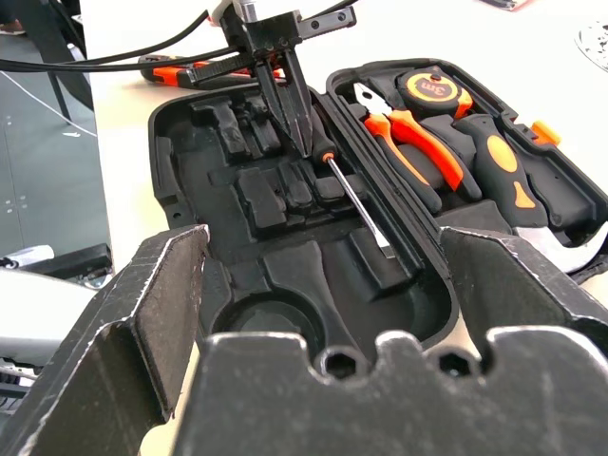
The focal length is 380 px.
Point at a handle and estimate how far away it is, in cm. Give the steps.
Location: (499, 170)
Edges: (480, 184), (521, 163)
Span in the image = sqrt((521 - 480)^2 + (184 - 163)^2) = 46 px
Actual span ≈ 3.5 cm
Distance from the camera = focal length * actual span / span in the image = 380 * 3.5 / 46 = 28.9 cm
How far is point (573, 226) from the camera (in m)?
0.255
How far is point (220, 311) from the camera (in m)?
0.199
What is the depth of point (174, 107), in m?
0.299
